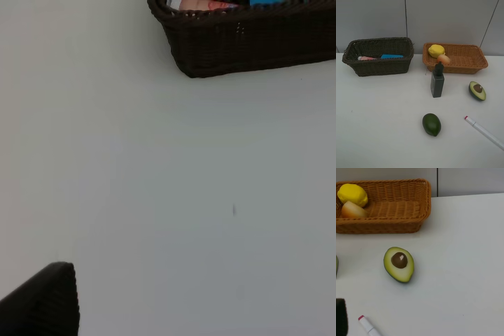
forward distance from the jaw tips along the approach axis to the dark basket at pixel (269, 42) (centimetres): 28.0
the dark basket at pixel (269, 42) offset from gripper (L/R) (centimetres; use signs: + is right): +5.6
